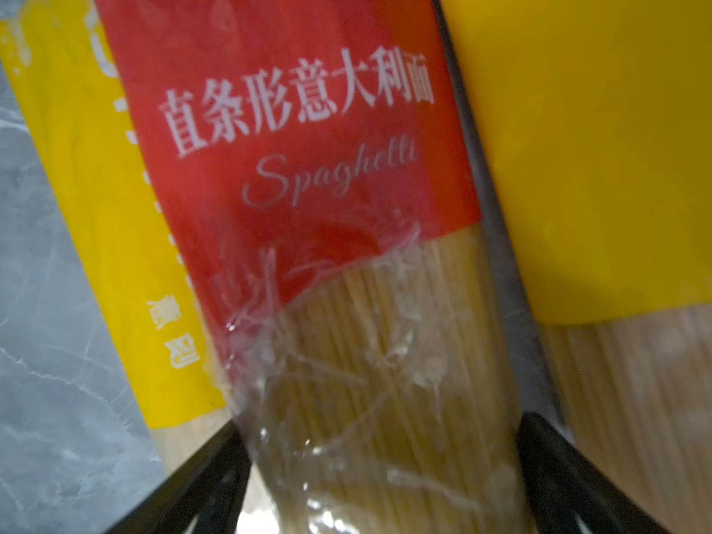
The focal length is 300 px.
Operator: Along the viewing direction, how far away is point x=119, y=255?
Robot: I'd say 105 mm.
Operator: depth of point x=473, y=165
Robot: Its depth is about 90 mm.
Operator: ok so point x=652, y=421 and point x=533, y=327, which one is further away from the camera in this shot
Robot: It would be point x=533, y=327.
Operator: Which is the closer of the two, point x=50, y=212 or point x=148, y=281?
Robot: Point x=148, y=281, I think.
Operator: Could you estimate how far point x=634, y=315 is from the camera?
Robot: Maybe 65 mm.
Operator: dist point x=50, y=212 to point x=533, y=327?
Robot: About 208 mm.
